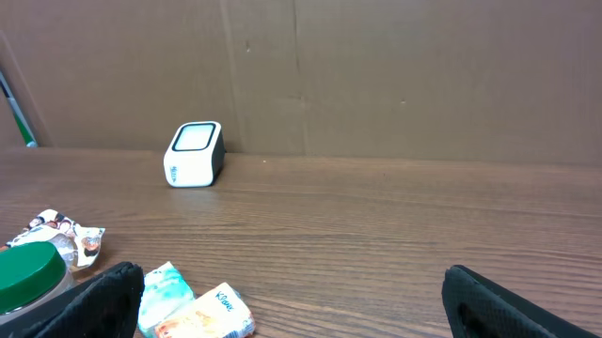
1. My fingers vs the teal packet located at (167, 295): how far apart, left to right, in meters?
0.126 left
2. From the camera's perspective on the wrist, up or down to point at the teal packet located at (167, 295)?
down
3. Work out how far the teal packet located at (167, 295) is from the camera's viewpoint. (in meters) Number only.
0.291
